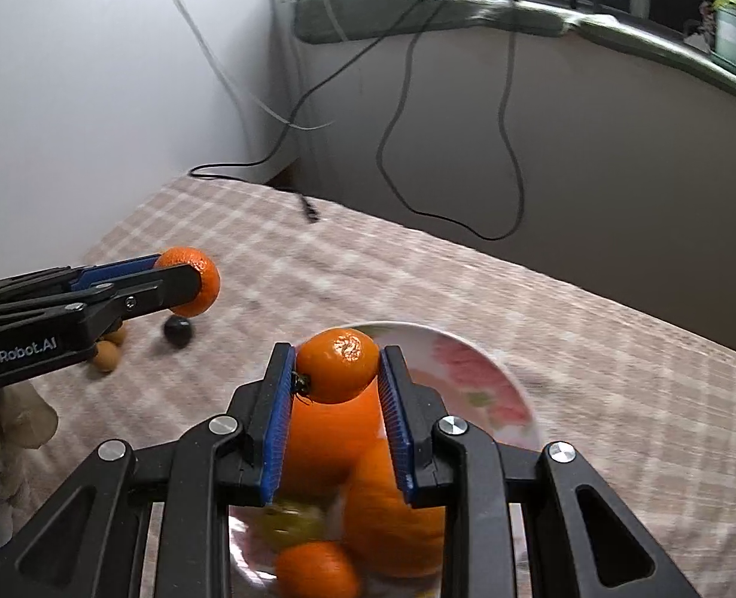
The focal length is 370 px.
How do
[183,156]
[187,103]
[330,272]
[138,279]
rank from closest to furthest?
[138,279] < [330,272] < [187,103] < [183,156]

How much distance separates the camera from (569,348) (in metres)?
0.243

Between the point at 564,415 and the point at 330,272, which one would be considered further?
the point at 330,272

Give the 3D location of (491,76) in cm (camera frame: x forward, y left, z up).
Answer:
(40.4, -17.1, 28.6)

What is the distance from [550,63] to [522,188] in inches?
7.80

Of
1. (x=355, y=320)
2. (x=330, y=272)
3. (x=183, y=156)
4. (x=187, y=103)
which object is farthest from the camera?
(x=183, y=156)

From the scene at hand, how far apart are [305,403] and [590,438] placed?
0.183m

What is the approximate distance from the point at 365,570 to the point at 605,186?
0.528m

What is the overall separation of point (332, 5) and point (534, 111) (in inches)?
13.07

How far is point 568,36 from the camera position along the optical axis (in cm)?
31.4

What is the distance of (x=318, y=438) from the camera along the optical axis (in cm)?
15.2

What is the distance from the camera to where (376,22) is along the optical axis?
413 mm

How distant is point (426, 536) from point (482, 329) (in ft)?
0.554

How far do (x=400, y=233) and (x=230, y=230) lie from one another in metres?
0.169

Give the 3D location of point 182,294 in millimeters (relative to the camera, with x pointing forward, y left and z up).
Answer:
(150, 82, 1)

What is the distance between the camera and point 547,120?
1.350 ft

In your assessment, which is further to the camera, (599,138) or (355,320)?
(599,138)

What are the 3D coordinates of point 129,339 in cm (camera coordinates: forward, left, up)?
(26.6, 20.0, -3.9)

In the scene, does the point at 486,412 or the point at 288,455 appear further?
the point at 486,412

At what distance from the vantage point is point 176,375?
24.5cm

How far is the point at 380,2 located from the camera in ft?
1.282

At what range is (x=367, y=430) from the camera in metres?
0.163

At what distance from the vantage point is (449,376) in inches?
8.43
